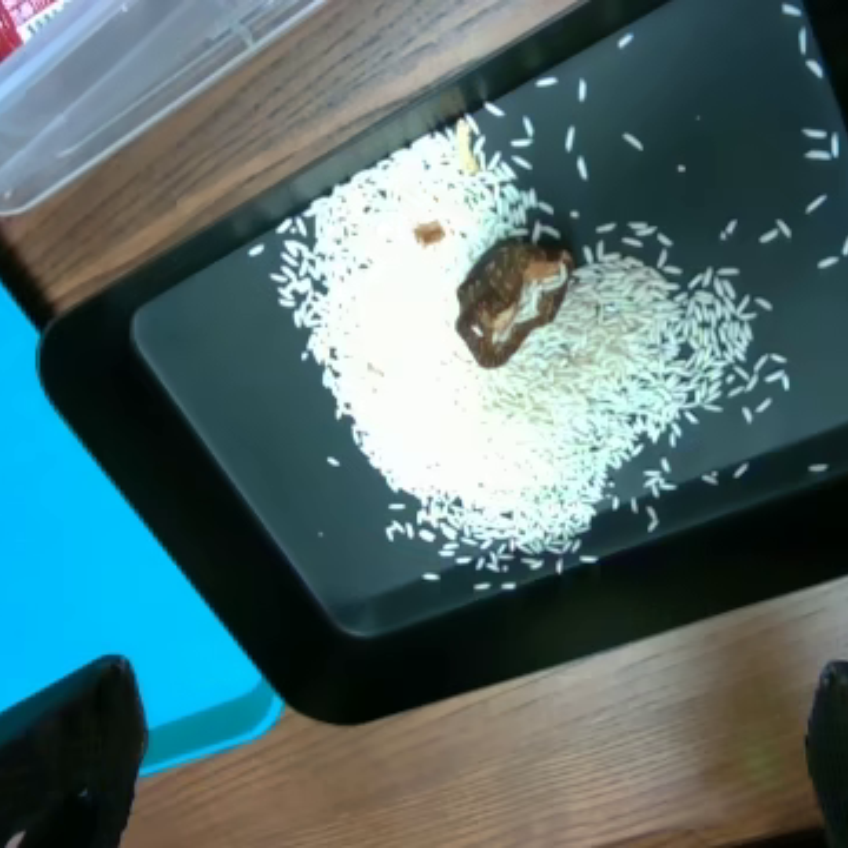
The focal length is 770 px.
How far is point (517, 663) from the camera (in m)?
0.29
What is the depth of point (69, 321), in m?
0.25
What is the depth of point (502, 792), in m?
0.37
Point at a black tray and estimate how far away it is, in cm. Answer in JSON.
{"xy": [371, 644], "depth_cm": 32.7}
